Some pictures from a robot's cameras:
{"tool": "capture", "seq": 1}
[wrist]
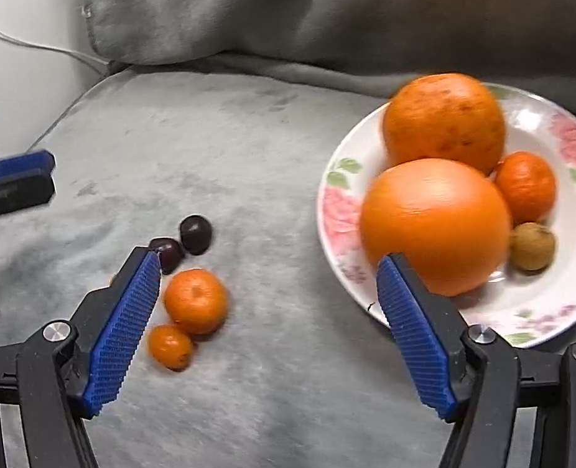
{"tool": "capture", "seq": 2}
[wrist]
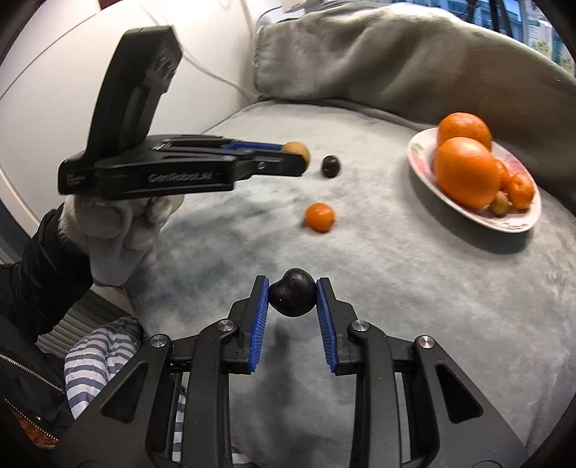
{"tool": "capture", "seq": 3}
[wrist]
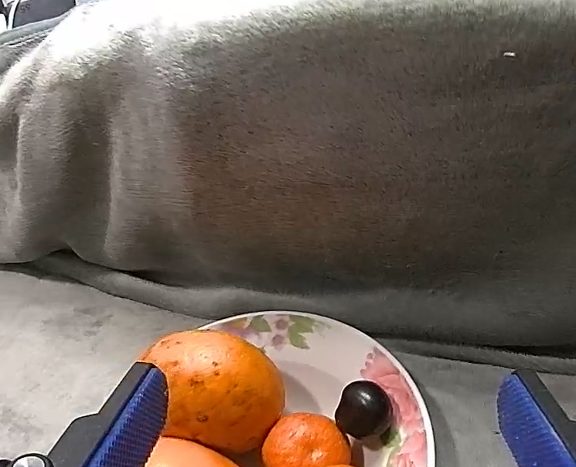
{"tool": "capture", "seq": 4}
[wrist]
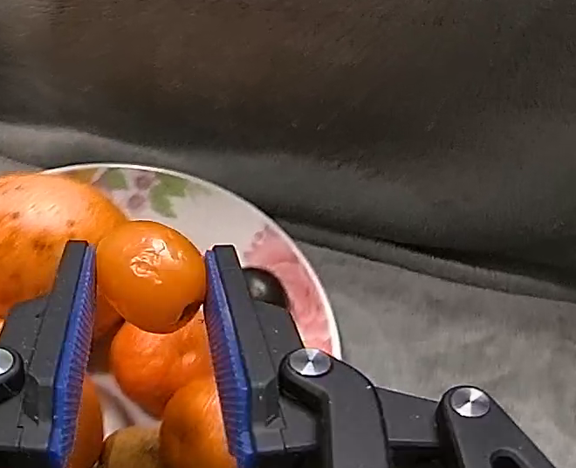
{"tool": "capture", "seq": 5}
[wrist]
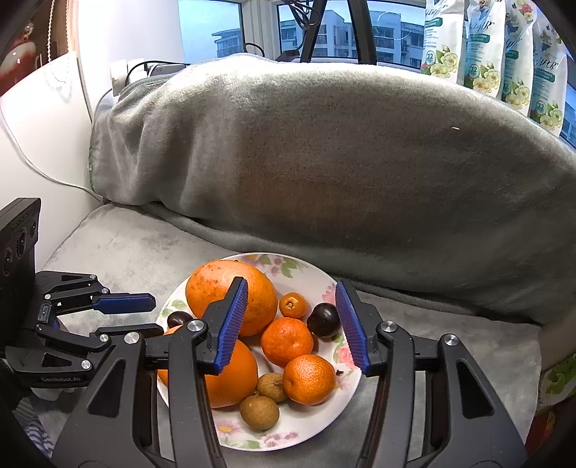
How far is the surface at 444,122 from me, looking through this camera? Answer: 9.7 cm.
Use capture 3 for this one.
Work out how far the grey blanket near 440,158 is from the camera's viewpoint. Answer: 18.4 cm.
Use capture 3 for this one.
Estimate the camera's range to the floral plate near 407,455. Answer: 19.0 cm.
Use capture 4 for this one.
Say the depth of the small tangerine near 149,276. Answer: 11.6 cm.
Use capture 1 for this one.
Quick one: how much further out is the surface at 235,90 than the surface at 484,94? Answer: 17.8 cm.
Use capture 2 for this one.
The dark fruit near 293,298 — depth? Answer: 11.4 cm.
